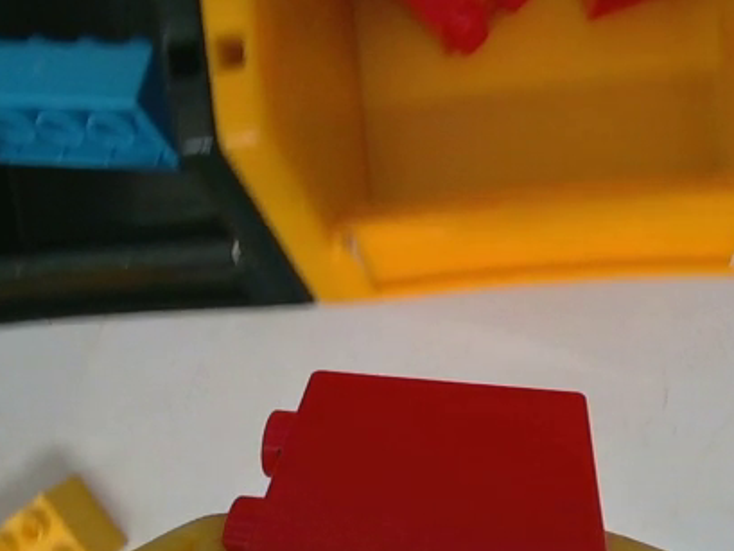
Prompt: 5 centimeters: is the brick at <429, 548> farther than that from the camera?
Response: yes

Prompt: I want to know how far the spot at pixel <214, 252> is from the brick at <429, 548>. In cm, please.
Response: 12.3

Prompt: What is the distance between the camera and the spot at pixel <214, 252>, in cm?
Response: 18.2

